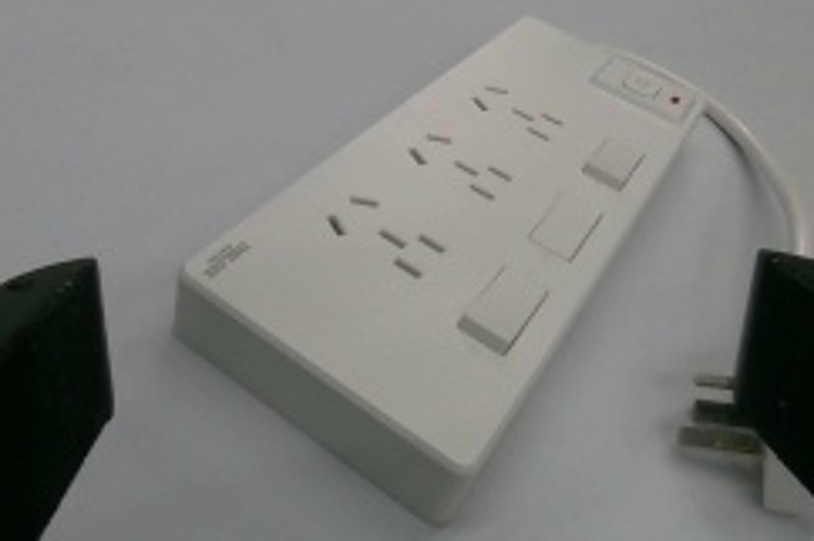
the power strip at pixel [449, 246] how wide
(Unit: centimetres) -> 8.5
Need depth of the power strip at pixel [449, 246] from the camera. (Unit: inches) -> 8.0
